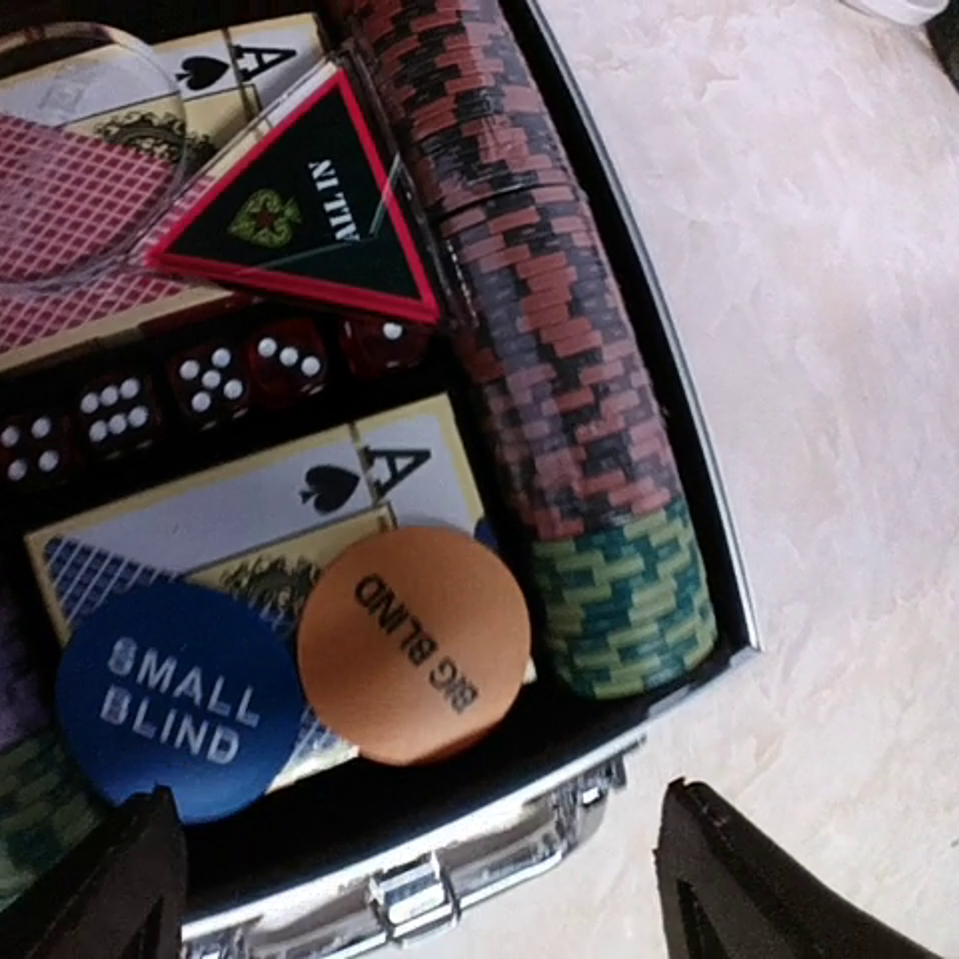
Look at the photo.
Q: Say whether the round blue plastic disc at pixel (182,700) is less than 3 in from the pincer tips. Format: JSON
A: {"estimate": true}
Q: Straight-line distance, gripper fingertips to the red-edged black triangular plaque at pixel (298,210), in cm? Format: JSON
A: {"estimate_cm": 11.4}
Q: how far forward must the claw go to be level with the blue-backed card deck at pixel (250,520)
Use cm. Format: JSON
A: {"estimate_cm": 5.4}
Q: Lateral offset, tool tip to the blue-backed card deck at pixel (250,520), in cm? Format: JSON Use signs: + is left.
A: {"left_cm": 3.1}
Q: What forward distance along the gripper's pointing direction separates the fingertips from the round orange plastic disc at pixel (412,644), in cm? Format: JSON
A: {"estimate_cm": 4.7}
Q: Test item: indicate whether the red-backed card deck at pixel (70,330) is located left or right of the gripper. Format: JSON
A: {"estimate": "left"}
